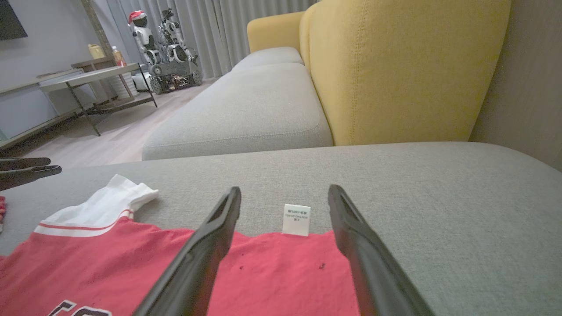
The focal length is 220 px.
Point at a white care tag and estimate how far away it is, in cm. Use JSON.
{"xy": [296, 219], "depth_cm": 21.6}
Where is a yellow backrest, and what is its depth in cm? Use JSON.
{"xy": [395, 70], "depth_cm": 41.6}
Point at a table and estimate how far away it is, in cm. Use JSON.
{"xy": [89, 76], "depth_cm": 162.8}
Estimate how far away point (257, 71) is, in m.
1.167
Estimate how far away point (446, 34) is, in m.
0.373
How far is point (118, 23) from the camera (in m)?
3.042
